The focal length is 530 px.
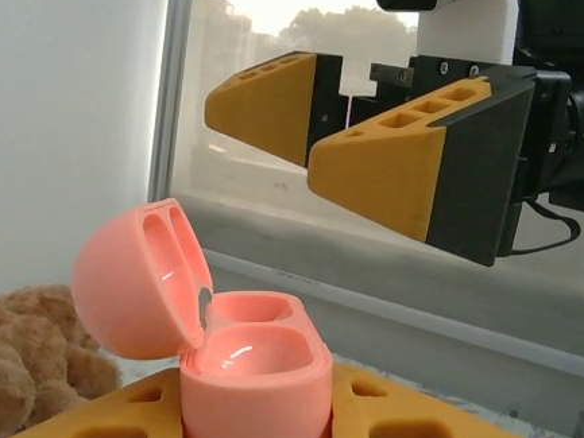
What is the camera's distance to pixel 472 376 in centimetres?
85.5

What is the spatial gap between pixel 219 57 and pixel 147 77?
13.5cm

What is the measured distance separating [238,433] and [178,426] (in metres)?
0.01

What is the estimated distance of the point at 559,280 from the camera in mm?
794

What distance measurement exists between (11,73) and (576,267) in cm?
83.7

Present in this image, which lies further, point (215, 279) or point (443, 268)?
point (215, 279)

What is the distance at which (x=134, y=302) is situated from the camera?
6.4 centimetres

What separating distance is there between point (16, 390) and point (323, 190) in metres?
0.38

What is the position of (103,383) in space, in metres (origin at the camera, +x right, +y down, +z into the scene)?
(-0.215, 0.188, 0.595)

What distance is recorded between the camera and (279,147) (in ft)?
0.88

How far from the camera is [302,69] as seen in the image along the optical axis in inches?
10.24

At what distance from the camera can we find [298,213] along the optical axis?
37.06 inches

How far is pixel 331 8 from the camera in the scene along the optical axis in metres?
0.85

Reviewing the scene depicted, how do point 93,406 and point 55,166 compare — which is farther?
point 55,166

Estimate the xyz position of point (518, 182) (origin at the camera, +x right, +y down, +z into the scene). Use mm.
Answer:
(77, -13, 187)

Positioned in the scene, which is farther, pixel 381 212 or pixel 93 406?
pixel 381 212

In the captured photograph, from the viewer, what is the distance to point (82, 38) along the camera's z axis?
0.79 meters

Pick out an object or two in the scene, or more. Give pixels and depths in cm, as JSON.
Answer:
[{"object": "case", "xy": [252, 347], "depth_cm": 7.1}]
